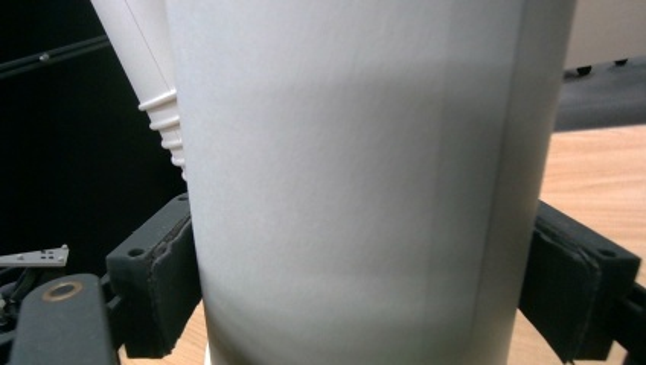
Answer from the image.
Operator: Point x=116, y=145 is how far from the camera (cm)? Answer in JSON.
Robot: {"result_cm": 130.2}
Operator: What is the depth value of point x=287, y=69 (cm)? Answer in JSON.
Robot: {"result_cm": 4.9}
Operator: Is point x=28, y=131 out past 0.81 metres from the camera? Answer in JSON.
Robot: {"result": true}
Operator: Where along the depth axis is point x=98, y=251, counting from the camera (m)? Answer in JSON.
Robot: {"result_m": 1.310}
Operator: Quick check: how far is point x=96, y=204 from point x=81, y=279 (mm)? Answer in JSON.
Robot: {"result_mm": 1469}
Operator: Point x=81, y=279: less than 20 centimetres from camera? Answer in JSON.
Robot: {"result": true}
